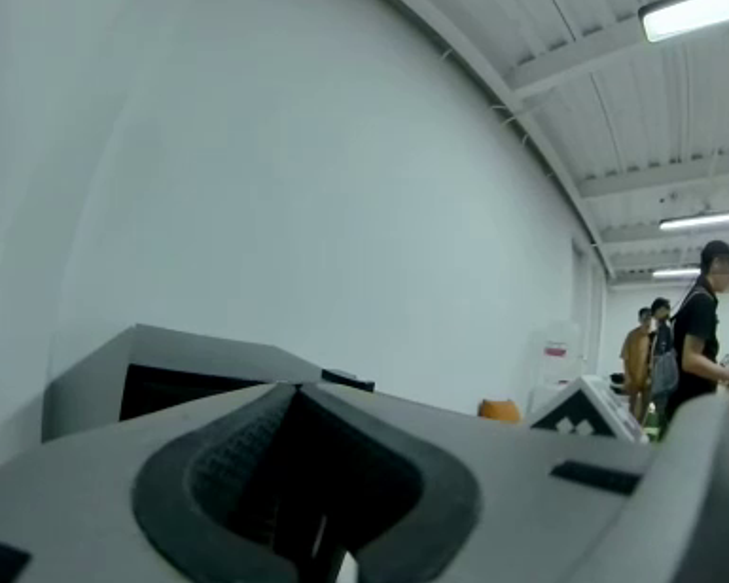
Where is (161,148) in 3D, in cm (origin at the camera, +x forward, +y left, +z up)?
(52.3, 48.8, 34.5)

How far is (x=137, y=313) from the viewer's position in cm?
52.0

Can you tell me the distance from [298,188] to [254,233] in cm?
21.2

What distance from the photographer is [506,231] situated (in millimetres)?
1866

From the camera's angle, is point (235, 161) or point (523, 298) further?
point (523, 298)

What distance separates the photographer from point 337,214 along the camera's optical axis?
92.7 cm

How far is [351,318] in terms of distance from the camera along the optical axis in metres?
0.978

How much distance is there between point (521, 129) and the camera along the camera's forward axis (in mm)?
2165

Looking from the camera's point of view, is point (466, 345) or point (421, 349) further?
point (466, 345)

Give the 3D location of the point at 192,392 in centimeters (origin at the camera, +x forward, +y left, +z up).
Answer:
(34.5, 22.7, -15.0)

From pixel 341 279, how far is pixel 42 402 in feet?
2.872

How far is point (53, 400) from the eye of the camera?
0.382 meters

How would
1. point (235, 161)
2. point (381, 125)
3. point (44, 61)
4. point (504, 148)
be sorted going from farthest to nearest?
point (504, 148)
point (381, 125)
point (235, 161)
point (44, 61)

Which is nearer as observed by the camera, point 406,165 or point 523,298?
point 406,165

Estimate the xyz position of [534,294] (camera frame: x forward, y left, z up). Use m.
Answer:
(2.231, -1.346, -0.056)

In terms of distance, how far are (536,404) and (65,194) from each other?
294.5cm

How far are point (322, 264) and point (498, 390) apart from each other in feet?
5.036

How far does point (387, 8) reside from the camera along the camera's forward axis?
115.5 cm

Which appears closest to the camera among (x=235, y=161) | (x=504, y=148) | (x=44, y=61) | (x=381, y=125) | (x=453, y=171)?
(x=44, y=61)

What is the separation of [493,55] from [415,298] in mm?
1863

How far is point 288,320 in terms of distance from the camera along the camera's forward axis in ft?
2.674

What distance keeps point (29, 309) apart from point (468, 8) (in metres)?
2.431

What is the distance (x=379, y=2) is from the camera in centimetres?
111.8
